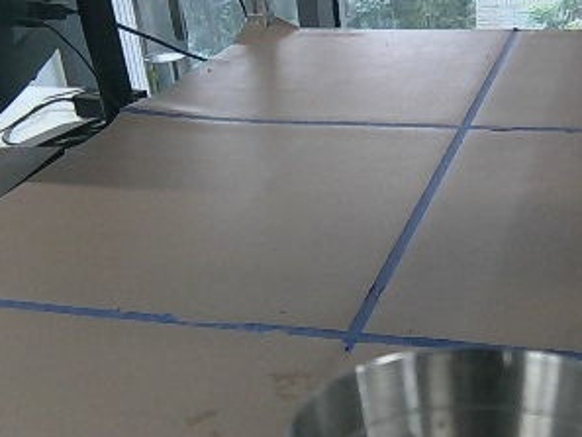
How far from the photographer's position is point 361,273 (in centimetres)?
68.3

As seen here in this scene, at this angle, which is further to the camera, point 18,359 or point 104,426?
point 18,359

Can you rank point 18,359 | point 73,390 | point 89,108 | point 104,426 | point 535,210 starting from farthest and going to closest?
point 89,108 → point 535,210 → point 18,359 → point 73,390 → point 104,426

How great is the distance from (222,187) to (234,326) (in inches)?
9.82

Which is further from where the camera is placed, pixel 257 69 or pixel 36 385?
pixel 257 69

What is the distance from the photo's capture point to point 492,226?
72.8 centimetres

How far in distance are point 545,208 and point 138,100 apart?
0.63 metres

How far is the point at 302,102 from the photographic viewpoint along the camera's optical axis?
3.502 feet

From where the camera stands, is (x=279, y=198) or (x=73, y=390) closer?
(x=73, y=390)

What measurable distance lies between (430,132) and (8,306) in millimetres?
450

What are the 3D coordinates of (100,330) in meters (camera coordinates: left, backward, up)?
(0.131, -0.655, -0.078)

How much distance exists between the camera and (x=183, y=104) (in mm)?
1104

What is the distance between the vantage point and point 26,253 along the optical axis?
0.78m

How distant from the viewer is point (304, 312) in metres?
0.64

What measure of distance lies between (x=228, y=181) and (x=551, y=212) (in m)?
0.31

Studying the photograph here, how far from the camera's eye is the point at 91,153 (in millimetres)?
980

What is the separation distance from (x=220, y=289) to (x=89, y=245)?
14.9 centimetres

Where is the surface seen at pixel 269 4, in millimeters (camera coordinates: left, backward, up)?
(31, -1384, 319)

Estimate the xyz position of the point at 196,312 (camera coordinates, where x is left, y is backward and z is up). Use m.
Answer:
(0.066, -0.659, -0.067)

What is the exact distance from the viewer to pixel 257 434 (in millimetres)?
526

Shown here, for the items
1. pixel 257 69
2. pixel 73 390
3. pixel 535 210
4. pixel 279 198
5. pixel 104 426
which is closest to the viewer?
pixel 104 426

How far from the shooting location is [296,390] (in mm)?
558

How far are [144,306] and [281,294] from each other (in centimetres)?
9.9
